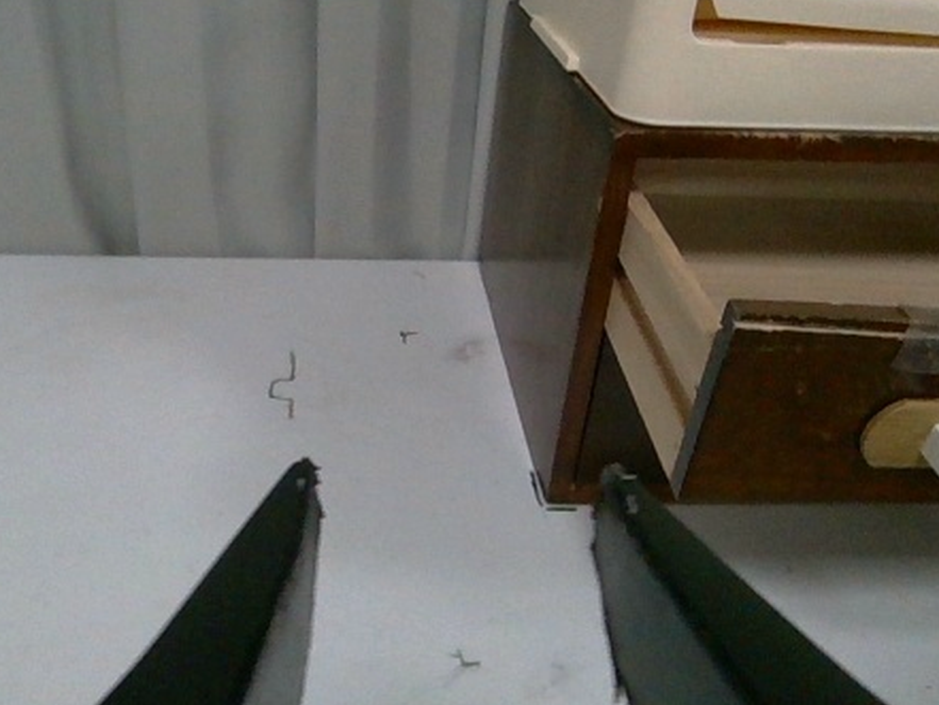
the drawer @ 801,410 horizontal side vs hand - Right.
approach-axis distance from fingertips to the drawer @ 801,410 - 13.9 cm.
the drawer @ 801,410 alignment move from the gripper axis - Right: 13.2 cm; down: 10.0 cm.
